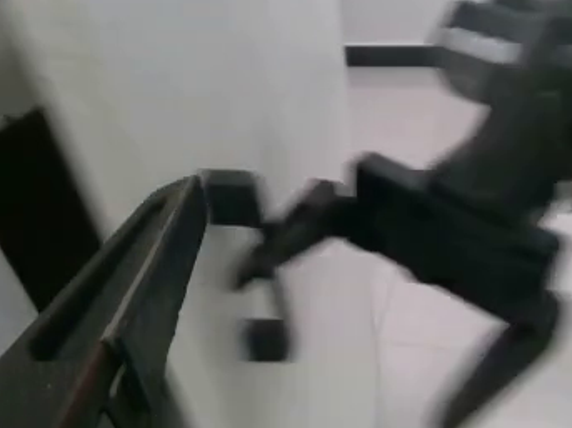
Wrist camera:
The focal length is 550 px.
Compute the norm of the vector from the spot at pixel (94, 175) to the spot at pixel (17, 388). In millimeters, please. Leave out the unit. 111
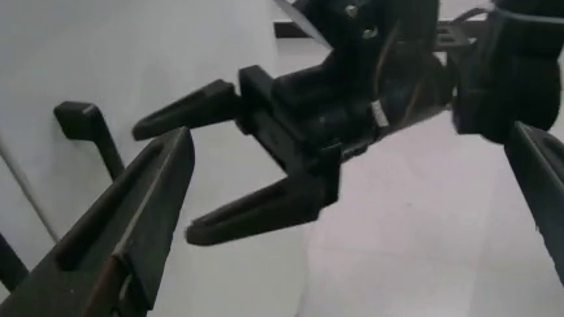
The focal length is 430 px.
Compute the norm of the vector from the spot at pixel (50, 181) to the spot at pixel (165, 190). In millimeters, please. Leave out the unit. 163
